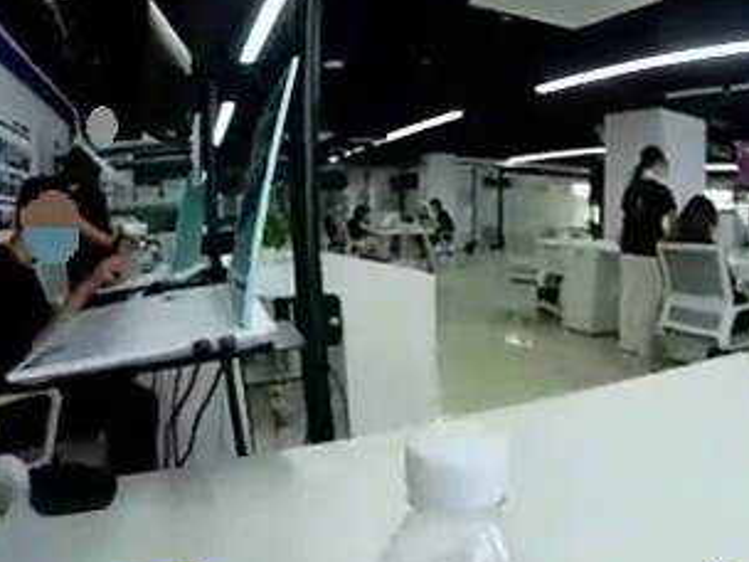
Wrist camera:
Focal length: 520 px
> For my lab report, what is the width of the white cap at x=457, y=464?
3.1 cm
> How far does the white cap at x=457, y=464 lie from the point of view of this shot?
15.3 cm
